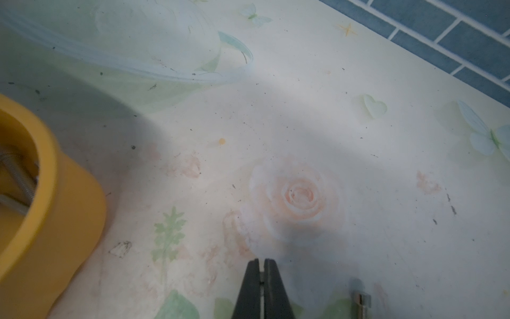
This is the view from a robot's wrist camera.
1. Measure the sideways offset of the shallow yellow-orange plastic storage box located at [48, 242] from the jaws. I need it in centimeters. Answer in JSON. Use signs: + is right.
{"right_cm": -8.9}
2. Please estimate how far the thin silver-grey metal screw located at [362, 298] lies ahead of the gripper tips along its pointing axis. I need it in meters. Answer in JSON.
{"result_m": 0.017}
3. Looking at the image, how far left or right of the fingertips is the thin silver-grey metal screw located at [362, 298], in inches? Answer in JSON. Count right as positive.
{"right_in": 3.1}
